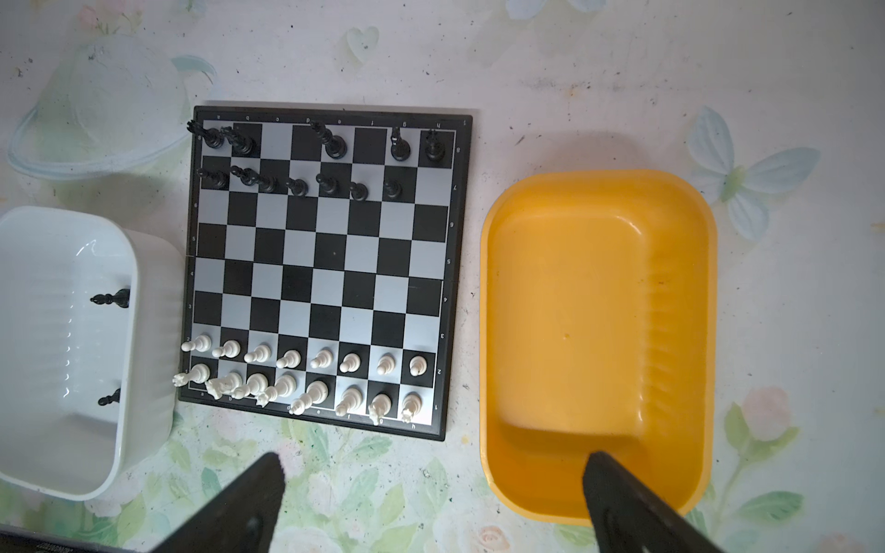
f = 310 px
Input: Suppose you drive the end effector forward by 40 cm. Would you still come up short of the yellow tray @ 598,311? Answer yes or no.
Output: No.
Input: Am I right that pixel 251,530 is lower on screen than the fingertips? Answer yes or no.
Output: Yes.
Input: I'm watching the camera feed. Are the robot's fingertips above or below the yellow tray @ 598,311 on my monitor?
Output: The robot's fingertips appear below the yellow tray @ 598,311 in the camera image.
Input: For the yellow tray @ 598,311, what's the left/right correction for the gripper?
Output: Approximately 15.4 cm to the right.
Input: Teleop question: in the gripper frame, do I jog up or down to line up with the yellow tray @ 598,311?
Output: It's down.
